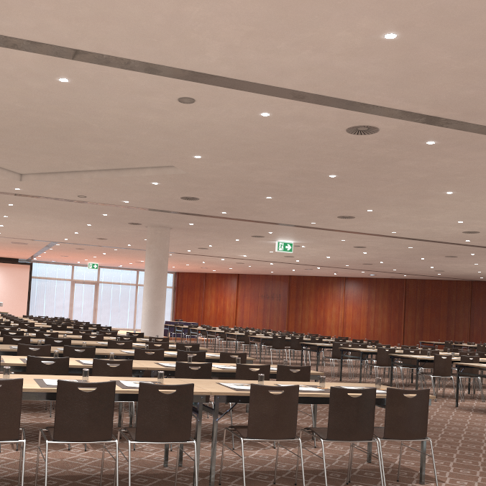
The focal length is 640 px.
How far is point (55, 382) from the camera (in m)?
5.290
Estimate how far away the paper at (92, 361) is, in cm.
740.2
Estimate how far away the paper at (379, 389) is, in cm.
618.7
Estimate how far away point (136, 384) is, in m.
5.502
